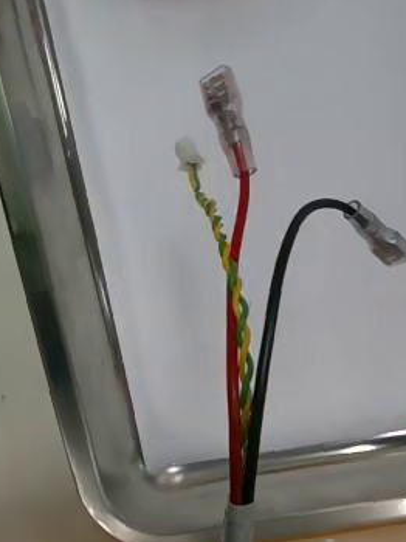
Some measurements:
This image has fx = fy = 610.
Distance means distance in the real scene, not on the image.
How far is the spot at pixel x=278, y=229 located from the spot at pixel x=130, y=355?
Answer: 8.3 centimeters
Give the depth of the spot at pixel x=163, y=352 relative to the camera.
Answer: 26.6 centimeters
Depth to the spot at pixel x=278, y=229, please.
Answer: 25.3 centimeters
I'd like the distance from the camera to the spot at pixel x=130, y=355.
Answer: 26.7 centimeters
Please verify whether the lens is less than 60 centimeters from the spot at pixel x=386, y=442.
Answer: Yes
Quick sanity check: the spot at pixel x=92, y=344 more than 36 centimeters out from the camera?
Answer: No
